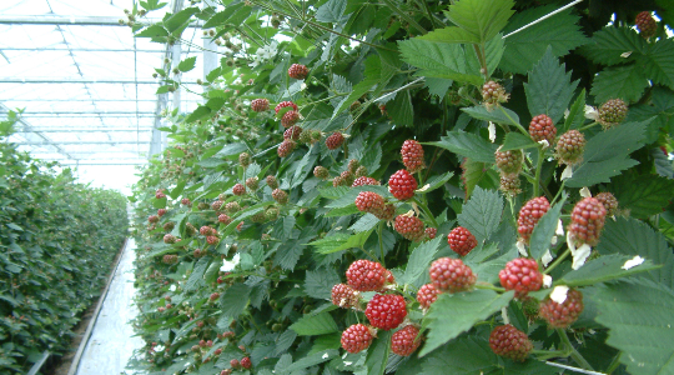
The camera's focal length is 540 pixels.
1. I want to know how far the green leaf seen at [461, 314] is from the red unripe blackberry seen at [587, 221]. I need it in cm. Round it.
The green leaf seen at [461, 314] and the red unripe blackberry seen at [587, 221] sit about 9 cm from each other.
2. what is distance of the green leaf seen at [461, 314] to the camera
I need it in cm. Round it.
Measured from the camera, the green leaf seen at [461, 314] is 28 cm away.
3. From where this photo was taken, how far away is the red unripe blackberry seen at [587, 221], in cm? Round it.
The range from the camera to the red unripe blackberry seen at [587, 221] is 30 cm.
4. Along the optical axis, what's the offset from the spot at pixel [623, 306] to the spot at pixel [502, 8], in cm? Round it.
The spot at pixel [502, 8] is more remote from the camera than the spot at pixel [623, 306] by 8 cm.
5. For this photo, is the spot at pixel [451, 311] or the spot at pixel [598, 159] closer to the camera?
Out of the spot at pixel [451, 311] and the spot at pixel [598, 159], closest to the camera is the spot at pixel [451, 311].
